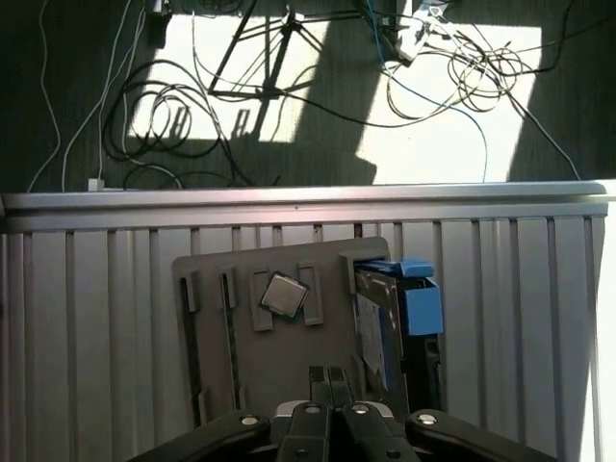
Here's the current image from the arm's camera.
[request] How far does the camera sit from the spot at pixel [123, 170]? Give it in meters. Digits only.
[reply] 1.202
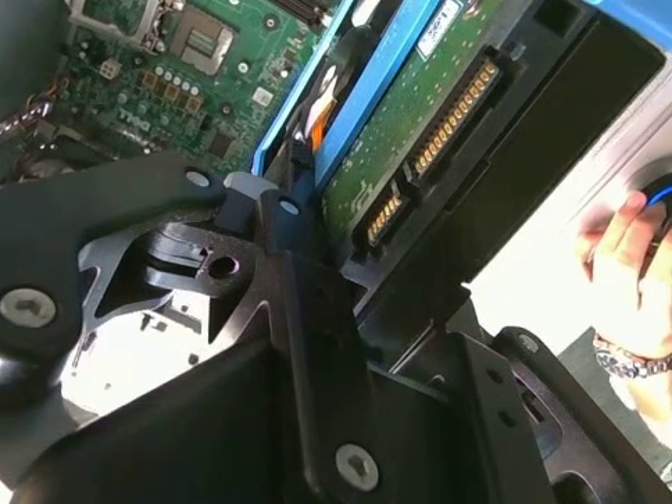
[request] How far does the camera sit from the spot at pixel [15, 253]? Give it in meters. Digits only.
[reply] 0.072
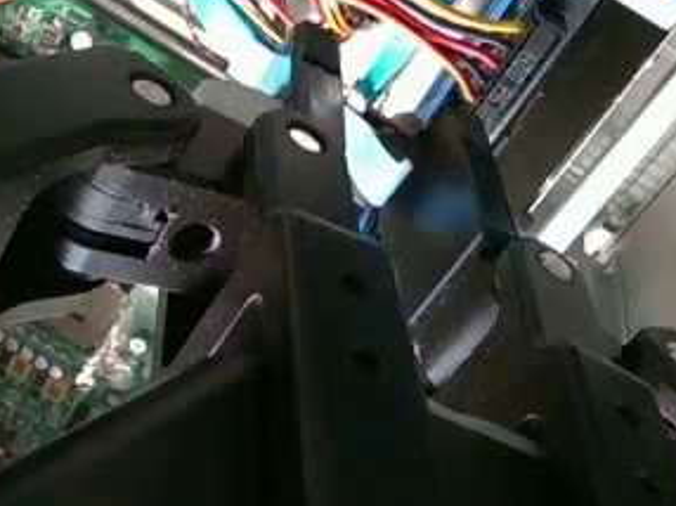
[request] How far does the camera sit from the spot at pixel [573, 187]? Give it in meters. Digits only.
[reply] 0.176
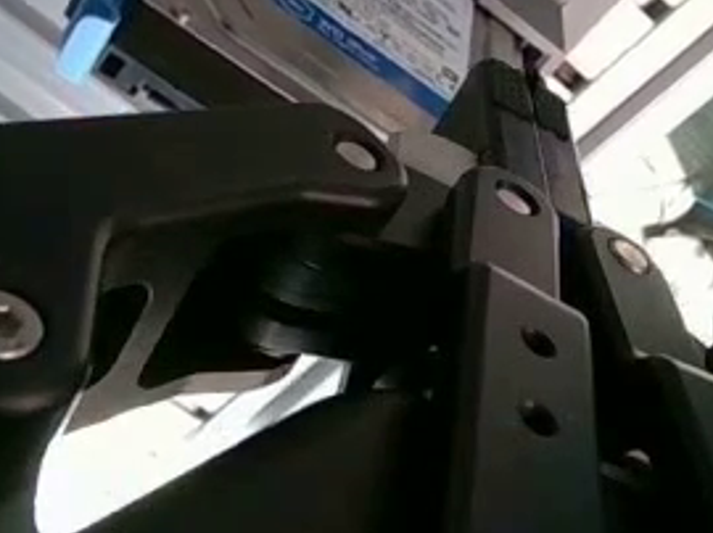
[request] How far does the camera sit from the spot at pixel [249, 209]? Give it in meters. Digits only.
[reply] 0.101
